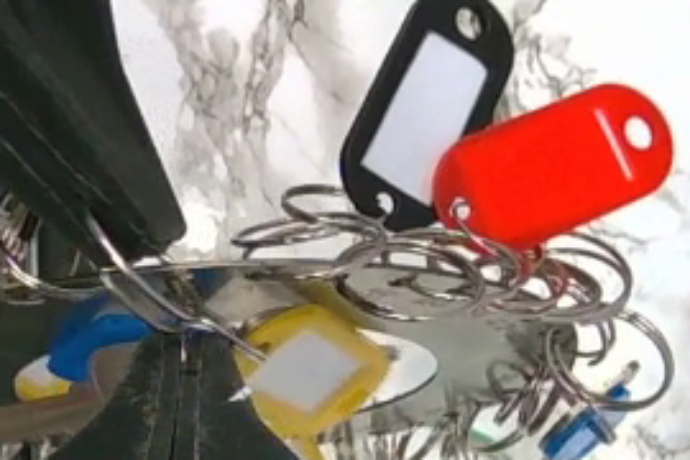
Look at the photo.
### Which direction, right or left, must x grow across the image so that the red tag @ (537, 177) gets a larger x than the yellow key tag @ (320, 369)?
right

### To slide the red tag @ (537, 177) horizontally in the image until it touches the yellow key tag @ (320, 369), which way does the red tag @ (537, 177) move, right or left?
left

